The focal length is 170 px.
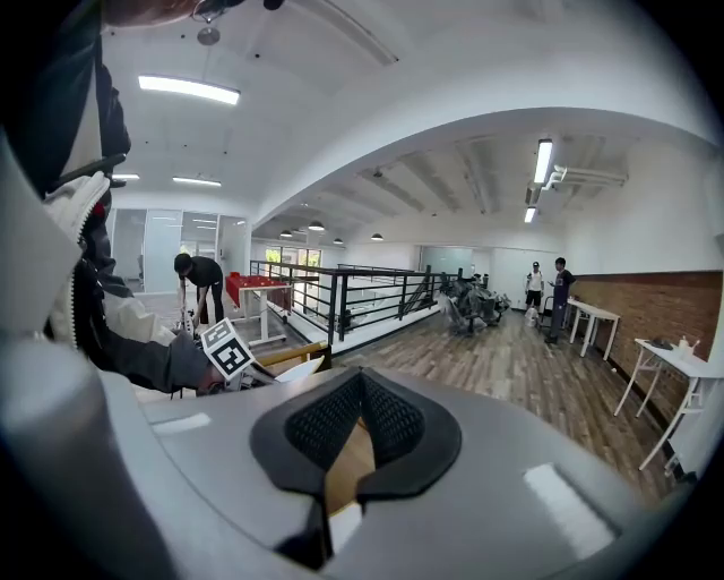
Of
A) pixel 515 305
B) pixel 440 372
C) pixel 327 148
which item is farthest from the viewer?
pixel 515 305

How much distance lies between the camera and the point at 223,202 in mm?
3937

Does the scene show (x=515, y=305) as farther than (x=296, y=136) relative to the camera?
Yes

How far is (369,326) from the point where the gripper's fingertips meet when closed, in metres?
2.654

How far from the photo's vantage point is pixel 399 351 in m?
2.112

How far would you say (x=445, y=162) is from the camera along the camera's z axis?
301.7cm

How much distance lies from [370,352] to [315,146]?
3.047 m

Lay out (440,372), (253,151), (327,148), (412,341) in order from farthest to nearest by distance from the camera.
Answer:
1. (253,151)
2. (412,341)
3. (327,148)
4. (440,372)

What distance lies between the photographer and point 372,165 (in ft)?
5.205

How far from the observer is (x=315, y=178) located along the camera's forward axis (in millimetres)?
2053

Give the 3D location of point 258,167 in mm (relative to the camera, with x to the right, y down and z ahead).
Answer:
(-2826, -3184, 3724)

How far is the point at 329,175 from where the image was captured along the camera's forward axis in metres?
1.836

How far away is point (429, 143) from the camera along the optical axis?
1109 mm

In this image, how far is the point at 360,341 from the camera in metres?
2.186

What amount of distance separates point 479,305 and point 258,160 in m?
6.254

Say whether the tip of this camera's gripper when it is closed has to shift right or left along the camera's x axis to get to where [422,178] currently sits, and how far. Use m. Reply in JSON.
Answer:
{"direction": "right", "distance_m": 1.505}

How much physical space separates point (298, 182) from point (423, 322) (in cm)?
346.6

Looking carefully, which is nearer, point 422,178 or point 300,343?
point 300,343

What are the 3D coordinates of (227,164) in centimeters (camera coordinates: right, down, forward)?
(-367.1, -325.4, 339.7)

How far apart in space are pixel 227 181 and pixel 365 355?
581.6 centimetres

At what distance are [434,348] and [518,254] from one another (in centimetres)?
468.5

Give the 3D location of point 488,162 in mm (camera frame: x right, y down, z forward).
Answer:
(2548, -2436, 2542)

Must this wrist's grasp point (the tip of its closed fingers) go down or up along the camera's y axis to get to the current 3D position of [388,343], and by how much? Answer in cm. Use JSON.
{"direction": "down", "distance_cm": 80.6}

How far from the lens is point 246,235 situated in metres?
4.620

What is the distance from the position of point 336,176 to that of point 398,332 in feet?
8.195

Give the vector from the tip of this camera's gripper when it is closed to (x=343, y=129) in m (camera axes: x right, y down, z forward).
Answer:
(-0.220, -1.948, 1.574)

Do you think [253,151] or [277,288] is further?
[253,151]
